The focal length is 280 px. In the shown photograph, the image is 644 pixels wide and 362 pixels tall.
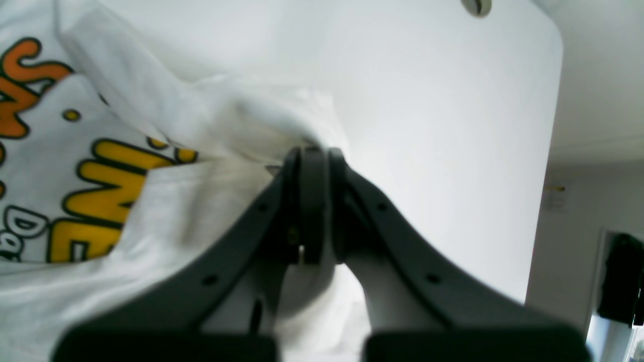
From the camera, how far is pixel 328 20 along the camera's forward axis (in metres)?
0.323

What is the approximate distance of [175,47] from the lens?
0.264 m

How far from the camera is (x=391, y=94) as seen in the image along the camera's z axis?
34.9 centimetres

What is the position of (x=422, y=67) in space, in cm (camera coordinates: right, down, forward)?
(13.4, -15.4, 37.0)

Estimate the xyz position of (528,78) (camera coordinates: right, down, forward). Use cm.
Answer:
(33.8, -16.9, 45.0)

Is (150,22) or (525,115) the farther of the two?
(525,115)

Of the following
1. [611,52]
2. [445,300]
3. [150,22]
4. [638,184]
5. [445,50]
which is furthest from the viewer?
[638,184]

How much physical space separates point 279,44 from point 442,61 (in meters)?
0.230

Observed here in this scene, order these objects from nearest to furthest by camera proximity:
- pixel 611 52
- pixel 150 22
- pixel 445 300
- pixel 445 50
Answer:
pixel 445 300 → pixel 150 22 → pixel 445 50 → pixel 611 52

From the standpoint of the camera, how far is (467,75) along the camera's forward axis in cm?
39.9

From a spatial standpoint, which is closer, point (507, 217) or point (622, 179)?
point (507, 217)

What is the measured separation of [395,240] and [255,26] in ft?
0.983

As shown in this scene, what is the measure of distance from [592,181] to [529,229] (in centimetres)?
136.6

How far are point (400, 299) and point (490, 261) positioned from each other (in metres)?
0.408

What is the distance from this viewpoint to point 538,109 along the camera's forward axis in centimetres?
45.5

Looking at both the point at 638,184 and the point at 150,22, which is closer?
the point at 150,22

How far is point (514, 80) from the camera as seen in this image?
0.437m

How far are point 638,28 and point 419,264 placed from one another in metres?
0.892

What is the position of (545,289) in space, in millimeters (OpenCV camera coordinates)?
(1182, 577, 1452)

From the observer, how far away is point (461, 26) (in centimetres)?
40.1

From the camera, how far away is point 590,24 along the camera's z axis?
588 mm

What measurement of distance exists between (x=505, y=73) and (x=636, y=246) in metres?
1.494

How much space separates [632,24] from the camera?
561 millimetres
